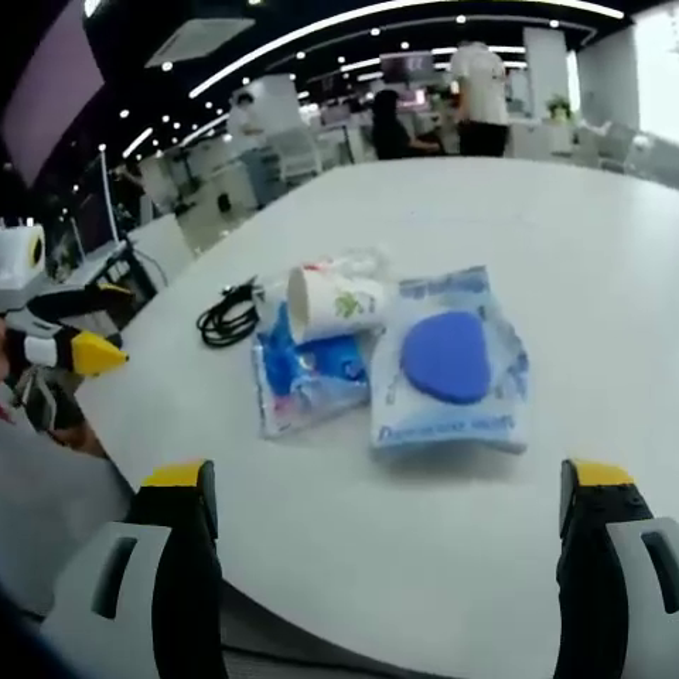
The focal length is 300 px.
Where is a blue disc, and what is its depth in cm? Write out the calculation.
Location: (450, 361)
Edge pixels: (401, 357), (487, 357)
Span in pixels = 487 - 401 = 86 px
Physical span ≈ 7.2 cm
Depth = focal length * physical span / span in pixels = 300 * 7.2 / 86 = 25.1 cm
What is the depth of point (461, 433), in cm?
17.3
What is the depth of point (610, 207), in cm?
47.5
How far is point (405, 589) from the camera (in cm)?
13.4
